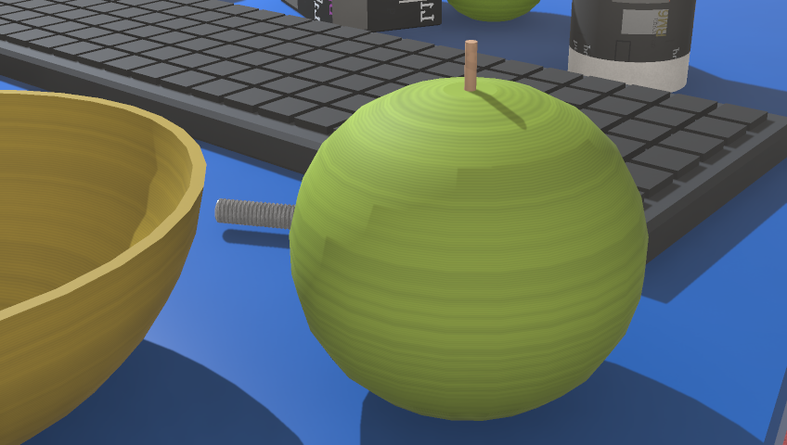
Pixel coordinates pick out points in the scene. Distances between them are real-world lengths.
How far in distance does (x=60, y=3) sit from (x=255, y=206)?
11.29 inches

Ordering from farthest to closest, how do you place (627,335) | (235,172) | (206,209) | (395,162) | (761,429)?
(235,172)
(206,209)
(627,335)
(761,429)
(395,162)

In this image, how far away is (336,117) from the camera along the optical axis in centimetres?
36.6

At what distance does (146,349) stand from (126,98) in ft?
0.60

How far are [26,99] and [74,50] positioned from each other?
18.5 centimetres

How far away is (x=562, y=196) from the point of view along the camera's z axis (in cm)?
19.3

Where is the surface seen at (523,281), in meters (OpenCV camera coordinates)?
(0.024, 0.011, 0.189)

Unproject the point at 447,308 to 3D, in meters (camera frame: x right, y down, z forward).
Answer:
(0.010, 0.016, 0.189)

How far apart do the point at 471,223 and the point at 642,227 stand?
0.145 ft

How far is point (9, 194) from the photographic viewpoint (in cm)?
27.9

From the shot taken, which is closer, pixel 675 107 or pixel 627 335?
pixel 627 335

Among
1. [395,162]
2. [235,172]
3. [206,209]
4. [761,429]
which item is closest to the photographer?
[395,162]

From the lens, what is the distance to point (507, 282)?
18.8 cm

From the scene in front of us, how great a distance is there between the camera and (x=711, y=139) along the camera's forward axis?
0.34m

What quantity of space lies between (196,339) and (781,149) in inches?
8.67

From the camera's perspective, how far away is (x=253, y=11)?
0.52 meters

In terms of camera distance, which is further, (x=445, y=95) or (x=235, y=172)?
(x=235, y=172)

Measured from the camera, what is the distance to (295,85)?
401 millimetres

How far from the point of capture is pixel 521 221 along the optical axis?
18.9 centimetres

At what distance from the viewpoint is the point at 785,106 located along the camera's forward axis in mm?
426

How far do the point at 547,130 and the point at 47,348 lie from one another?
102 mm

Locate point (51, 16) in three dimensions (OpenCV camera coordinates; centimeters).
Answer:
(-17.4, -10.5, 51.7)
